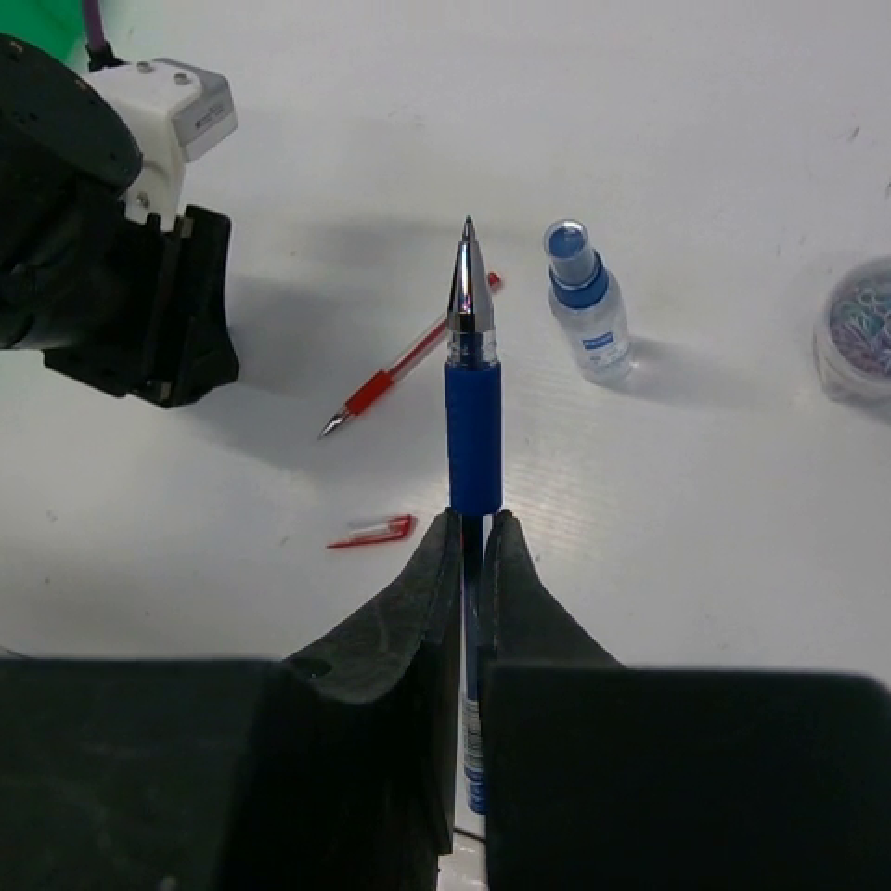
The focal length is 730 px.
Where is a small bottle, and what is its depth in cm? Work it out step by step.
Location: (583, 296)
Edge pixels: (551, 309), (619, 292)
Size in pixels = √((619 - 551)² + (309 - 292)²) = 70 px
Actual size ≈ 3.0 cm
Distance = focal length · actual size / size in pixels = 730 · 3.0 / 70 = 31.3 cm
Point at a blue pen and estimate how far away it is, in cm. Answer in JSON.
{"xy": [472, 370], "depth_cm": 12.8}
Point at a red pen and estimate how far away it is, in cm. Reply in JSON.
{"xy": [385, 379], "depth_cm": 41.4}
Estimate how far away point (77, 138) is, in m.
0.238
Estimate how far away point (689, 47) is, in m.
0.425
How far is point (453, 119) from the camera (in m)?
0.451
